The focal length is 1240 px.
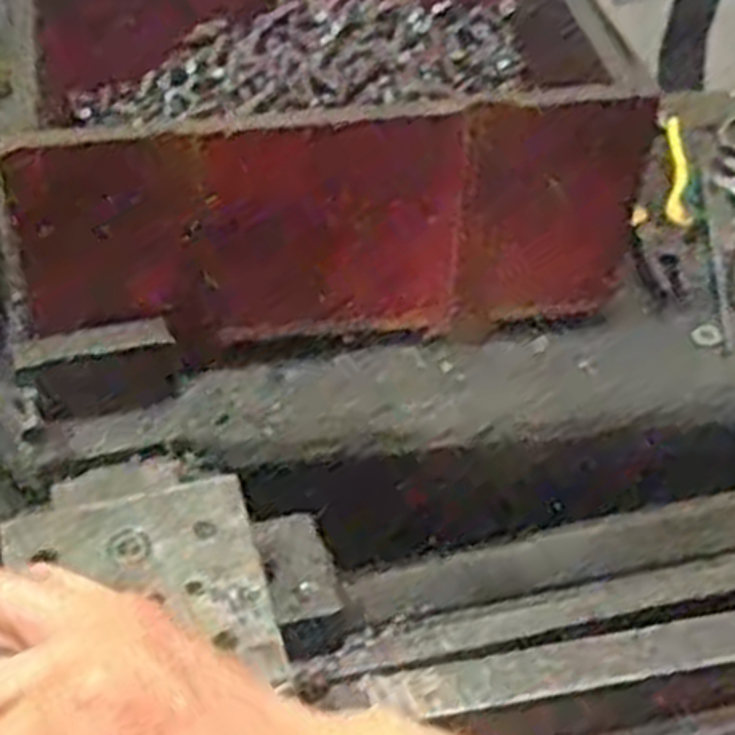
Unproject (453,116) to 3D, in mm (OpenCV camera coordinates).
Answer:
(52, -154, 781)

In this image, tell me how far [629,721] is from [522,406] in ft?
0.74

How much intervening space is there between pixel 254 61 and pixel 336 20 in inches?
2.46

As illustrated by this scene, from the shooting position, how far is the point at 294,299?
762 millimetres

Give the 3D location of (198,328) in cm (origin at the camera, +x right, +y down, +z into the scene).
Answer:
(-10.3, -2.4, 74.6)

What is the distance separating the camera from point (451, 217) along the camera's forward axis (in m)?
0.78

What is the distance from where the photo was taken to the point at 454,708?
1.812 ft

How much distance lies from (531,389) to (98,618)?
49.2cm

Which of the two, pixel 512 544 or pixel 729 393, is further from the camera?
pixel 729 393

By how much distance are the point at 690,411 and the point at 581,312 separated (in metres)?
0.09

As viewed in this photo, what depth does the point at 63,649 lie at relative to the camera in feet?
0.97

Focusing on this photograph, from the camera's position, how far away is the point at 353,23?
83.0 centimetres

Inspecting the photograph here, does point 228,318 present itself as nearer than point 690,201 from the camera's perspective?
Yes

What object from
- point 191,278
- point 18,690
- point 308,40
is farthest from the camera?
point 308,40

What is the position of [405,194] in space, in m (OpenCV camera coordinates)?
(0.022, -0.106, 0.775)

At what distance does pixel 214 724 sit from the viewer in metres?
0.29

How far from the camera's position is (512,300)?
78.0 cm

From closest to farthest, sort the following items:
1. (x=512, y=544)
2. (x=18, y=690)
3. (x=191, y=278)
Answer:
(x=18, y=690), (x=512, y=544), (x=191, y=278)

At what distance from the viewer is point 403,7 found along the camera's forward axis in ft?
2.77

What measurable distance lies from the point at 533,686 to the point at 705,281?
36.2 cm

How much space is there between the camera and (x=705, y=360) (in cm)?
79.6

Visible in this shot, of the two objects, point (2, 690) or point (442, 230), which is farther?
point (442, 230)

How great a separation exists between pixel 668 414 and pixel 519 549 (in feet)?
0.55
